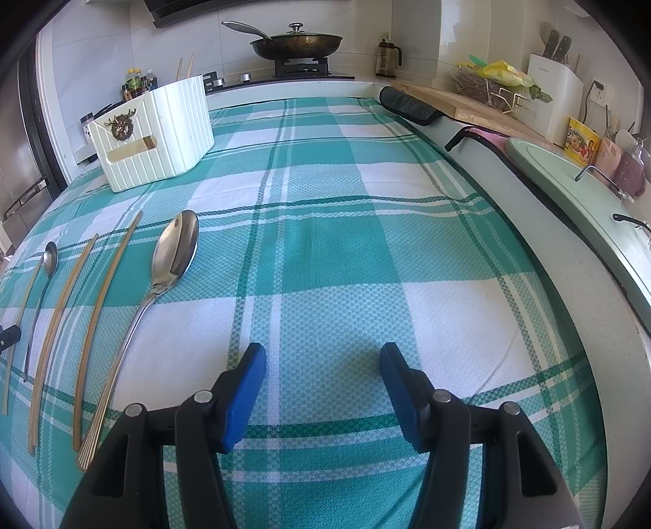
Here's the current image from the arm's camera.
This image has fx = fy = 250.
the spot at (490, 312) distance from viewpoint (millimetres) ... 131
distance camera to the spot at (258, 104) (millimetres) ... 498
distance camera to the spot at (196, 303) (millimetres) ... 141
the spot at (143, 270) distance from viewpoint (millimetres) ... 160
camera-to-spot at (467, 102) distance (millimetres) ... 282
